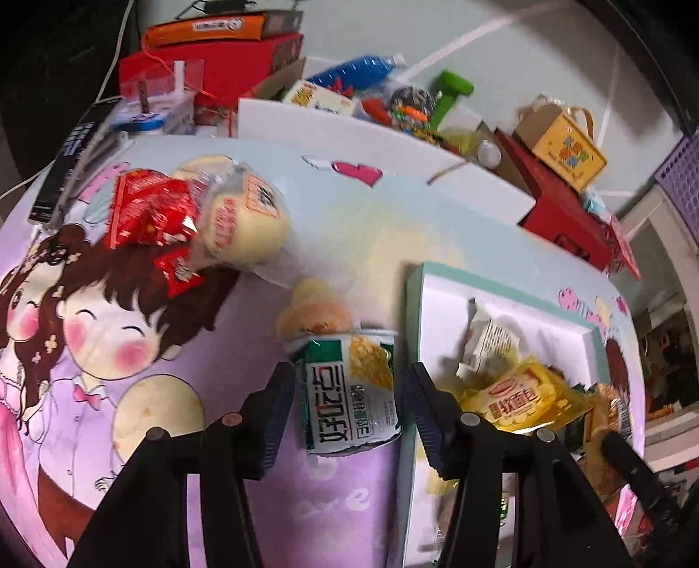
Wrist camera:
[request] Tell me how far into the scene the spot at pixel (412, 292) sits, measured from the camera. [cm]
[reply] 18.4cm
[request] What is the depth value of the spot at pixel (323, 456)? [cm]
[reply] 12.2cm
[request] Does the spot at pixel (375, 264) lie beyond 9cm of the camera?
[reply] Yes
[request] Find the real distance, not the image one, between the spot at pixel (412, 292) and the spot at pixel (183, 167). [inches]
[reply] 9.3in
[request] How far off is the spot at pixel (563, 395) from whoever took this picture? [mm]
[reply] 112mm
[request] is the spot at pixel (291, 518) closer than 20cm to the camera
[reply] Yes
